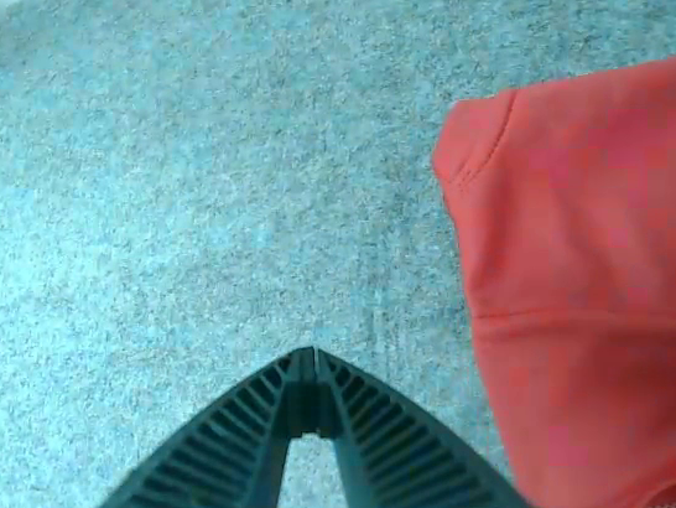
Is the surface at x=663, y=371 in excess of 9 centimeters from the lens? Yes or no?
Yes.
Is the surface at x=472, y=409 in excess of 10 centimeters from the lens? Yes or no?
Yes.
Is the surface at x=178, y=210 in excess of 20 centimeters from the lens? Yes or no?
Yes.
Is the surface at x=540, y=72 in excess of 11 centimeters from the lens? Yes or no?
Yes.
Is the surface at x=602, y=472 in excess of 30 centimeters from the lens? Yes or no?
No.
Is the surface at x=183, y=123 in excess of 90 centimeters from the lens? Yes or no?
No.
